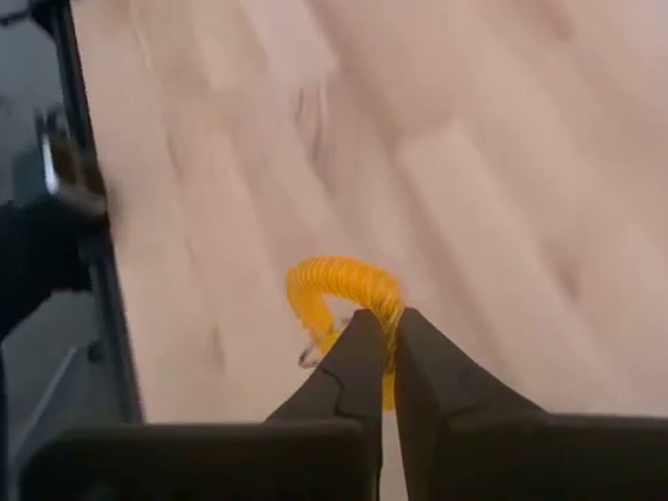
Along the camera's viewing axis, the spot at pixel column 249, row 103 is 12.7 inches out.
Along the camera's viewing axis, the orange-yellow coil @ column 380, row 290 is 4.2 inches out.
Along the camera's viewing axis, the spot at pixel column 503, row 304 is 9.1 inches out.
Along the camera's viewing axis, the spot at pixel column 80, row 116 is 14.5 inches out.
